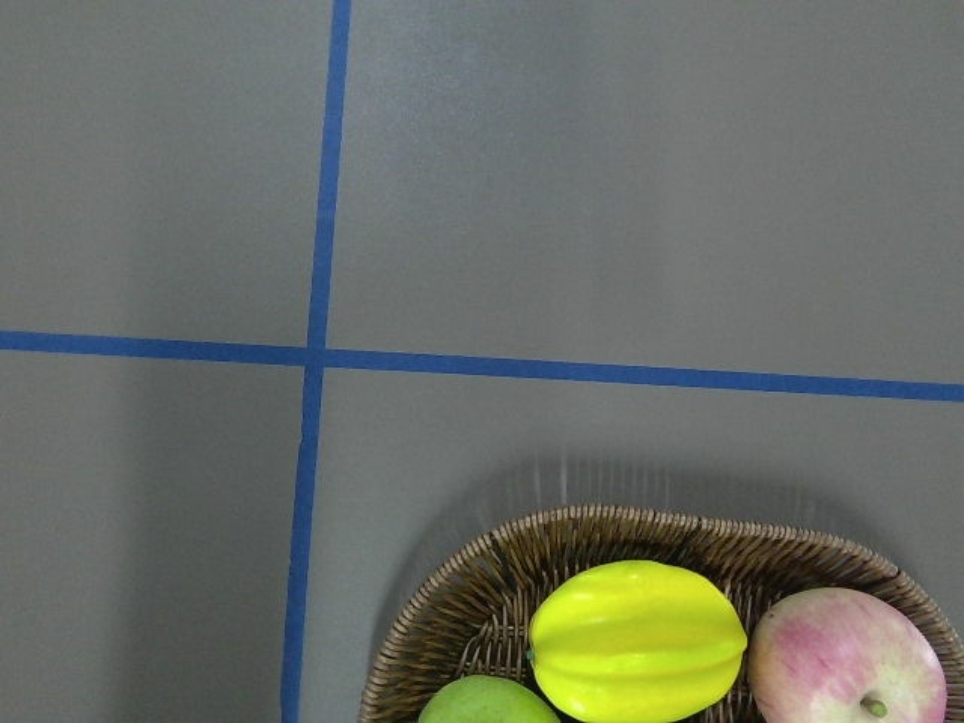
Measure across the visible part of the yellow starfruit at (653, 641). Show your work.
Physical size ≈ 10.0 cm
Edges: (530, 641), (746, 641)
Size in pixels = 746 - 530 = 216 px
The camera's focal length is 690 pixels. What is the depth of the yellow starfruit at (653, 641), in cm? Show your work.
Distance from the camera = focal length * physical size / size in pixels = 690 * 10.0 / 216 = 31.9 cm
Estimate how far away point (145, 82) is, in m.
0.38
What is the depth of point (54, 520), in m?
0.36
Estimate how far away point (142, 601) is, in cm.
36.1
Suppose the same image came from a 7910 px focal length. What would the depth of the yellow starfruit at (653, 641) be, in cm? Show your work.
Distance from the camera = focal length * physical size / size in pixels = 7910 * 10.0 / 216 = 366.2 cm
